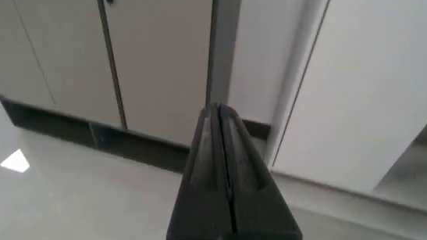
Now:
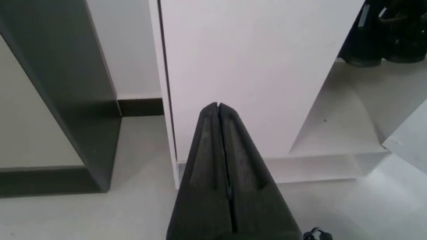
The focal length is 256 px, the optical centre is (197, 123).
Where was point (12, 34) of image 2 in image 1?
[216, 49]
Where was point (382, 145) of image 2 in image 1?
out of view
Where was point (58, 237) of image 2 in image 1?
[168, 196]
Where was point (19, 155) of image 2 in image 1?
[168, 127]
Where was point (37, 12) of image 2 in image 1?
[224, 38]
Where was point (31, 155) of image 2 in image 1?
[176, 130]
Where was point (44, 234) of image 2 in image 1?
[159, 191]
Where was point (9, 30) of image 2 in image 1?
[216, 46]
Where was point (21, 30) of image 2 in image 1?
[219, 47]
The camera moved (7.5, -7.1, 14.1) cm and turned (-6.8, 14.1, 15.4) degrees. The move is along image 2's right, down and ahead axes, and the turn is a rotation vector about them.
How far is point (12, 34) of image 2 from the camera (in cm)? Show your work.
Match in image 1: (216, 49)
Lens distortion: small
Corrected for the turn = (216, 49) rotated by (6.8, -14.1, -15.4) degrees = (126, 19)
Disparity in x = 126 - 12 = 114 px
Pixels from centre = 126 - 197 = -71 px
Depth = (focal length * move right - pixels from centre * move ahead) / disparity = (256 * 7.5 - (-71) * 14.1) / 114 = (1920 - (-1001.1)) / 114 = 2921.1 / 114 = 25.6 cm
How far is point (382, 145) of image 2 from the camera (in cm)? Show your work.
Match in image 1: out of view, so can't triangulate
Depth by eye ~ 45.2 cm
